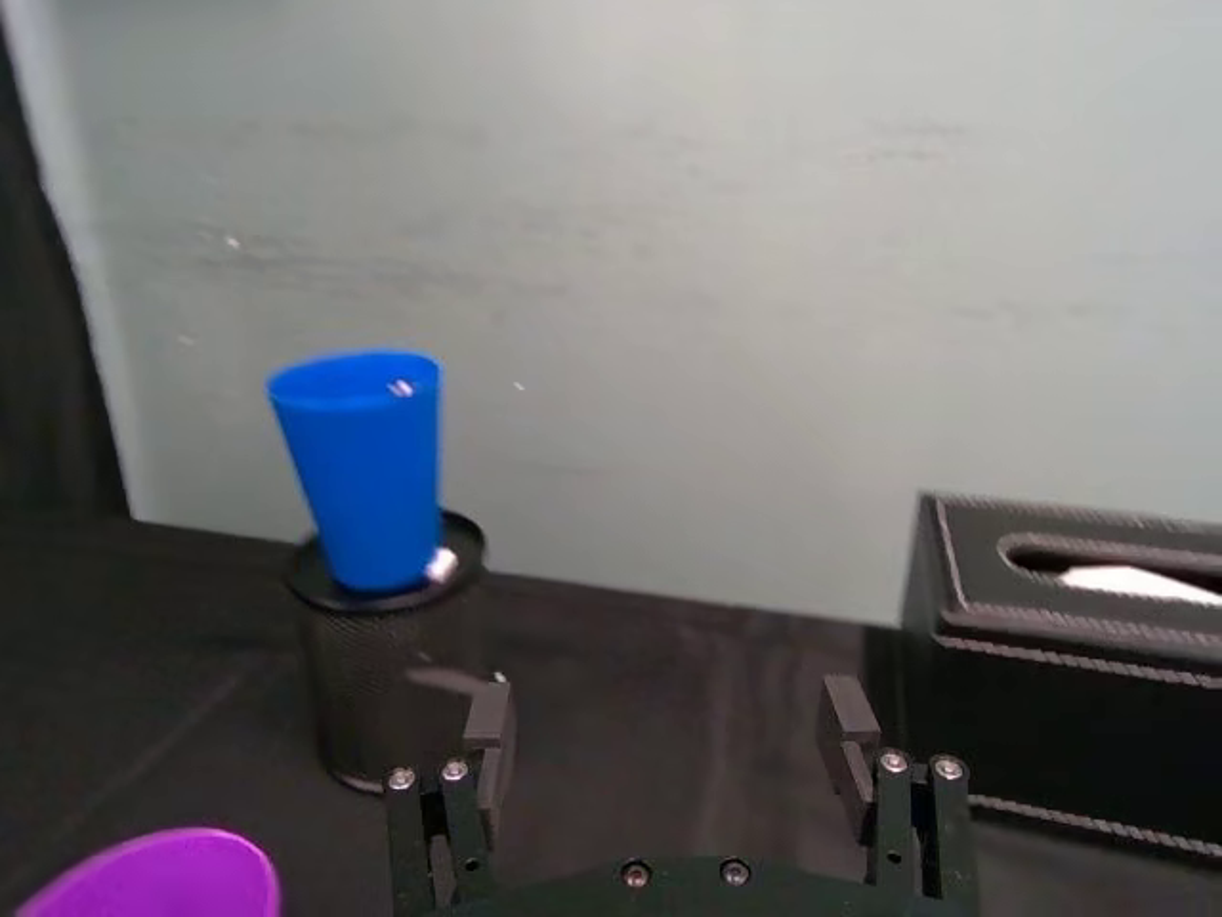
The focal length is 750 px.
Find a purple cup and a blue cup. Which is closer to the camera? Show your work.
Purple cup: at (184, 870), depth ≈ 21.2 cm
Blue cup: at (358, 415), depth ≈ 25.7 cm
Depths: 21.2 < 25.7
Answer: purple cup
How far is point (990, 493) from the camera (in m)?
0.706
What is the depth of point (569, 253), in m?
0.720
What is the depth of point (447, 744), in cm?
32.6
